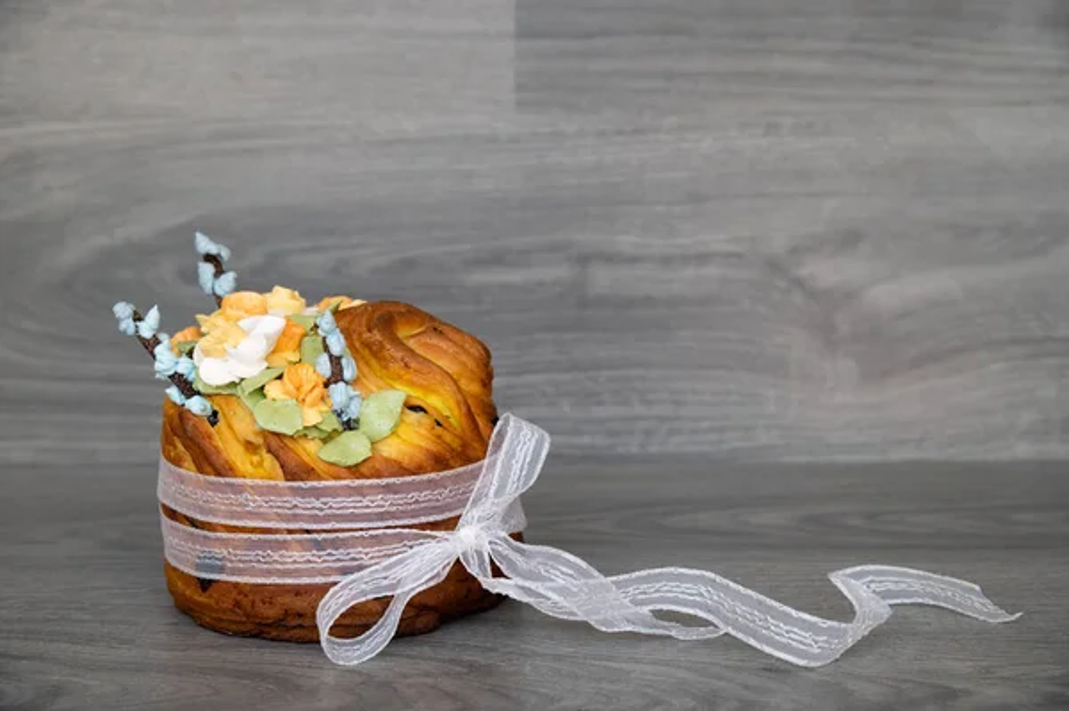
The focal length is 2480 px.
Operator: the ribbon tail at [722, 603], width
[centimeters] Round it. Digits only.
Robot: 2
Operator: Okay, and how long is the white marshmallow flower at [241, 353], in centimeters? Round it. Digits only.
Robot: 4
